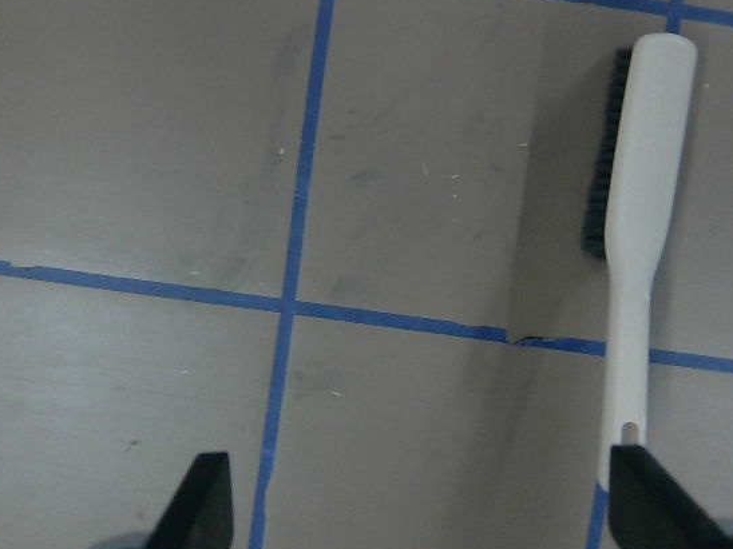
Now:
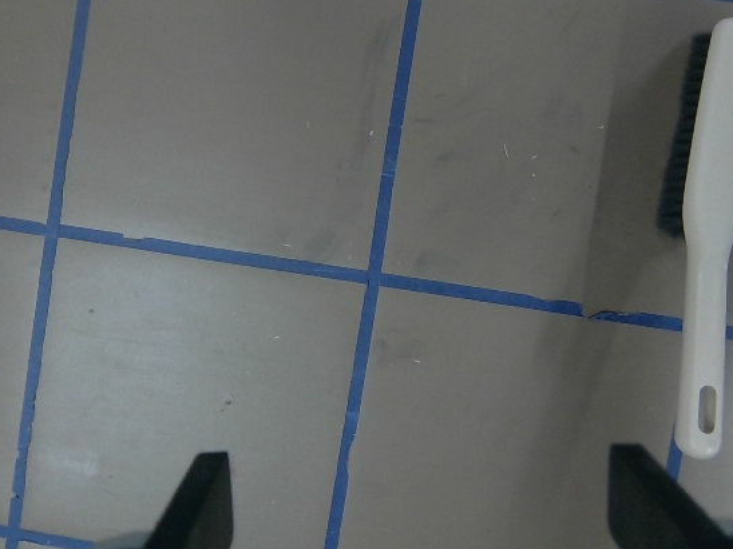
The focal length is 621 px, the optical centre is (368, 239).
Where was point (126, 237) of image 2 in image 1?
[13, 265]
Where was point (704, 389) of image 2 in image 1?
[625, 425]
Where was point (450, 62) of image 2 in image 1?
[365, 75]
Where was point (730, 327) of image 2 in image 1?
[657, 353]
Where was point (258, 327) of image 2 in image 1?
[164, 362]
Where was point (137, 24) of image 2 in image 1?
[19, 32]
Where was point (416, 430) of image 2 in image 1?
[335, 465]
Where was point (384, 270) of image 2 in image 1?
[299, 298]
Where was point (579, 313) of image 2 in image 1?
[504, 339]
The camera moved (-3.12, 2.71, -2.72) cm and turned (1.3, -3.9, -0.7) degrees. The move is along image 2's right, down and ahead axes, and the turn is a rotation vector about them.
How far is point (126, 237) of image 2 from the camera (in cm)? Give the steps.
In image 1: (13, 265)
Lens distortion: small
Corrected for the turn = (13, 265) rotated by (-1.3, 3.9, 0.7) degrees = (66, 274)
Disparity in x = 66 - 126 = -60 px
Pixels from centre = 66 - 368 = -302 px
Depth = (focal length × move right - pixels from centre × move ahead) / disparity = (621 × (-3.12) - (-302) × (-2.72)) / (-60) = (-1937.52 - 821.44) / (-60) = -2758.96 / (-60) = 46.0 cm
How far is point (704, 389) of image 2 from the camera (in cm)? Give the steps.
In image 1: (625, 425)
Lens distortion: small
Corrected for the turn = (625, 425) rotated by (-1.3, 3.9, 0.7) degrees = (676, 450)
Disparity in y = 450 - 389 = 61 px
Pixels from centre = 450 - 239 = 211 px
Depth = (focal length × move down - pixels from centre × move ahead) / disparity = (621 × 2.71 - 211 × (-2.72)) / 61 = (1682.91 - (-573.92)) / 61 = 2256.83 / 61 = 37.0 cm
